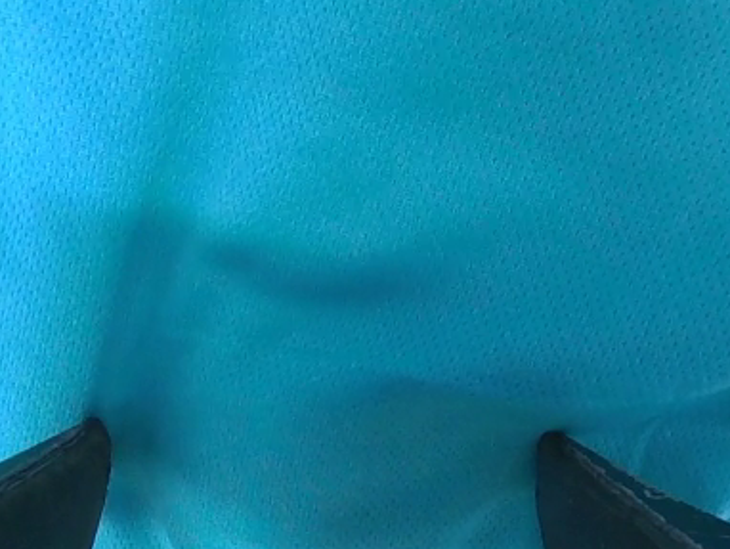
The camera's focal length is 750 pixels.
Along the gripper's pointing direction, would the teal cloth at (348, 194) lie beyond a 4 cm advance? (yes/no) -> no
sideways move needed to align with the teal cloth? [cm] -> 0.6 cm to the right
